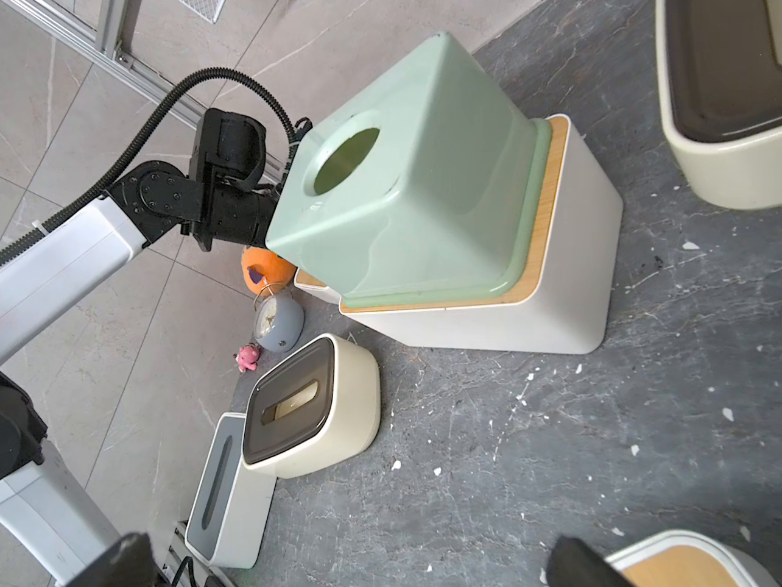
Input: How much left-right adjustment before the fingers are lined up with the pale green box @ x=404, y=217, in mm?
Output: right: 24 mm
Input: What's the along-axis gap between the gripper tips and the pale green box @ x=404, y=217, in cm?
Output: 16.2 cm
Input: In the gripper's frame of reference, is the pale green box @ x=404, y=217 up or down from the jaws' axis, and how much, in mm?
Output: up: 35 mm
